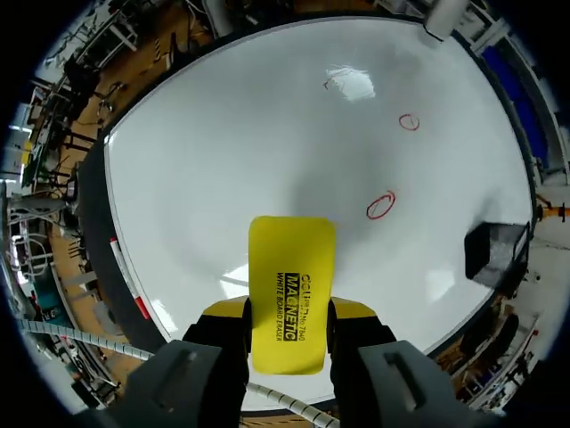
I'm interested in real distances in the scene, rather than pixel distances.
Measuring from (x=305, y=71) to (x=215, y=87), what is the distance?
119 mm

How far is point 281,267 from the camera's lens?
0.305 ft

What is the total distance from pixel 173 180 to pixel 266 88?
16.0cm

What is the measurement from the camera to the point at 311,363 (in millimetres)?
86

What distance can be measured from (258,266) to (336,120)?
6.94 inches

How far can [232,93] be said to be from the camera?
19.0cm

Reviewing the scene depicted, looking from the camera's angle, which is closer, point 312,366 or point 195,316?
point 312,366

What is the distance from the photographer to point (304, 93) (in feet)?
0.612

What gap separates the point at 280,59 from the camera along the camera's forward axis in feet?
0.610

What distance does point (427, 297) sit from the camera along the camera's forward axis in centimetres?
18.7

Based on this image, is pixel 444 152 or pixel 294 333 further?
pixel 444 152

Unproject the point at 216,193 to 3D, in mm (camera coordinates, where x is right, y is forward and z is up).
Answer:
(-80, 194, 27)

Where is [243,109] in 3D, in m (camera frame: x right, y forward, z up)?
(-0.054, 0.190, 0.128)

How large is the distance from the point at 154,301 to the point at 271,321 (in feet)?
0.759

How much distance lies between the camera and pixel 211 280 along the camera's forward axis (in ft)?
0.648

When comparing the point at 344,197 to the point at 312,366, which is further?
the point at 344,197

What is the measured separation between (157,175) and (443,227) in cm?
38.1

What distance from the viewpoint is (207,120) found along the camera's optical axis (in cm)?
19.3

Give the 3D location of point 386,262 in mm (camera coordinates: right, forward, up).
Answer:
(109, 189, -50)

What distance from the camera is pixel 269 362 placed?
8.6 centimetres

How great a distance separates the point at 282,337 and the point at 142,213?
23.7cm
